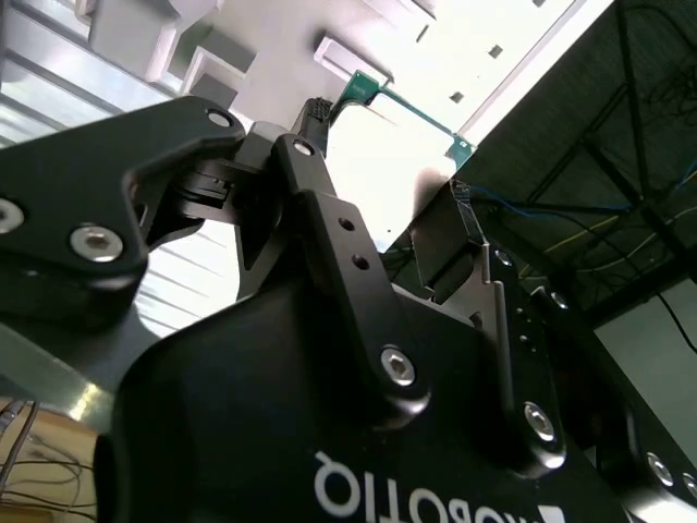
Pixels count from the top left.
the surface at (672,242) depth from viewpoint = 1008 mm
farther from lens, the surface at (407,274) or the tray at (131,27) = The surface at (407,274)
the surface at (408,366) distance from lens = 71 mm
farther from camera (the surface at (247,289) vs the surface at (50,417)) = The surface at (50,417)
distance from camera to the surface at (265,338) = 72 mm
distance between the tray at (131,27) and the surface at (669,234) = 1208 mm
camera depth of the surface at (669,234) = 1019 mm
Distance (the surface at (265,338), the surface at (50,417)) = 1099 mm
